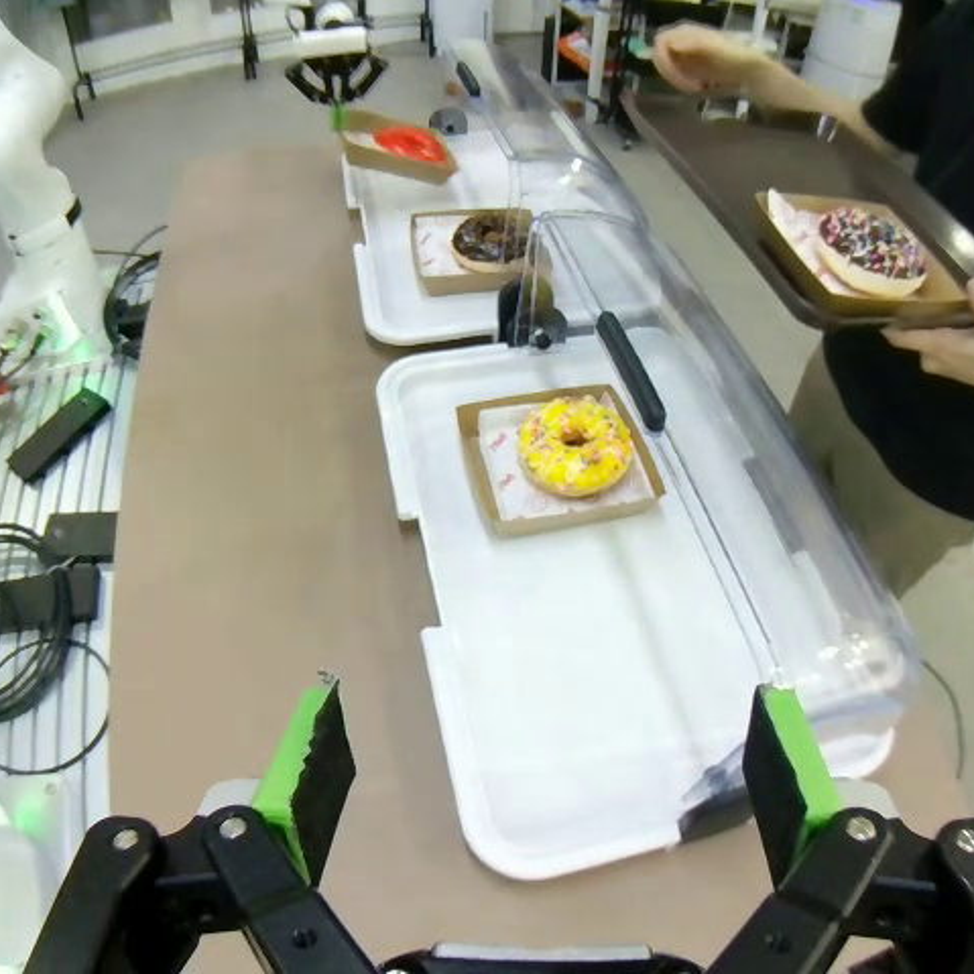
Assess: is the cardboard box seen at x=582, y=511 narrow enough for a finger spread of 30 centimetres?
Yes.
To get the cardboard tray seen at x=940, y=297 over to the yellow donut, would it have to go right or left in the image?
left
In the wrist camera image, does the cardboard tray seen at x=940, y=297 need to be moved right or left to be at the cardboard box seen at x=582, y=511?
left
Is the yellow donut under 7 centimetres wide?
No.
